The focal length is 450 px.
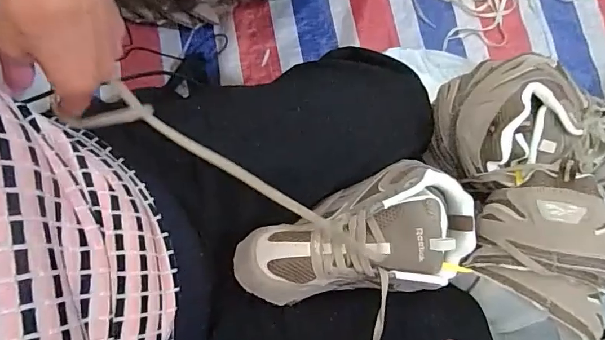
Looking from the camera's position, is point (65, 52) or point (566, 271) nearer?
point (65, 52)

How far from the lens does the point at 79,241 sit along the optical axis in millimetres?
276

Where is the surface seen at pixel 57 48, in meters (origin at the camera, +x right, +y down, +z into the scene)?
(-0.153, -0.076, 0.284)

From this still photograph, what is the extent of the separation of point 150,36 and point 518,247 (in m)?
0.730

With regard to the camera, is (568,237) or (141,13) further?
(141,13)

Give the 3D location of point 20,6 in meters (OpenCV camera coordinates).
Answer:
(-0.163, -0.095, 0.265)

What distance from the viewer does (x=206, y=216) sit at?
45.8 centimetres

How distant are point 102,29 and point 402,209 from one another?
289 millimetres

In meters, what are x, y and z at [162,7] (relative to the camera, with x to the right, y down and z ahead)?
(-0.241, -0.279, 0.780)

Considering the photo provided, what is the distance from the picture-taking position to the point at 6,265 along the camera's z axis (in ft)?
0.697

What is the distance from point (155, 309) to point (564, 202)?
0.363 meters

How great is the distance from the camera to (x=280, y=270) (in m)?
0.424

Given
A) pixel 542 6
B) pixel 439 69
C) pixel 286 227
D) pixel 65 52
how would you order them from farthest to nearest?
pixel 542 6
pixel 439 69
pixel 286 227
pixel 65 52

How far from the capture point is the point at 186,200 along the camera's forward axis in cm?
44.9

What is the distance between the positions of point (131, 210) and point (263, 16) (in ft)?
2.052

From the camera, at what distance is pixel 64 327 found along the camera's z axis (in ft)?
0.762

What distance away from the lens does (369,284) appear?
0.443 meters

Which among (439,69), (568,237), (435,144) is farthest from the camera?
(439,69)

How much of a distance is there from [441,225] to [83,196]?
301mm

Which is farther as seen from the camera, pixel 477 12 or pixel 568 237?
pixel 477 12

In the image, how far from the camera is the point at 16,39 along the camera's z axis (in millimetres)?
280

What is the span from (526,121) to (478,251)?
135mm

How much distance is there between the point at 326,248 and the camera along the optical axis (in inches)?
16.69
